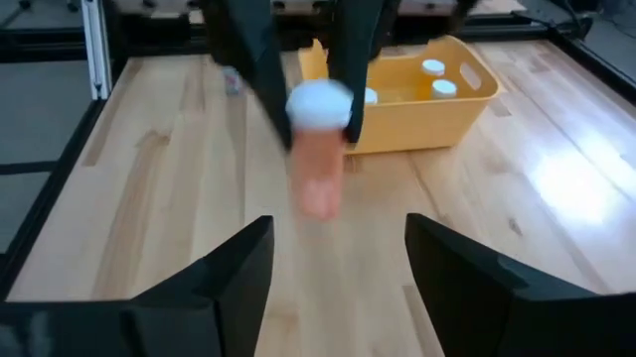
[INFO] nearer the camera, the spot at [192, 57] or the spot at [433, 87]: The spot at [433, 87]
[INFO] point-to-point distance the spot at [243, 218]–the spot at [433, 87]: 243 mm
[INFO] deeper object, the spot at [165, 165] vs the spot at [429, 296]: The spot at [165, 165]
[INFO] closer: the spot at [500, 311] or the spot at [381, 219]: The spot at [500, 311]
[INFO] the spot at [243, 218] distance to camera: 308 mm
